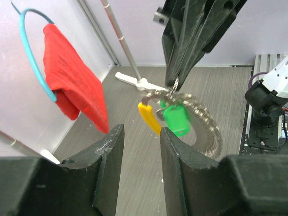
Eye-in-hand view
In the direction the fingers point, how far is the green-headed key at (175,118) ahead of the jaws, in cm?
About 2.3 cm, forward only.
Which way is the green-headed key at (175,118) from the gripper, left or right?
Right for the green-headed key at (175,118).
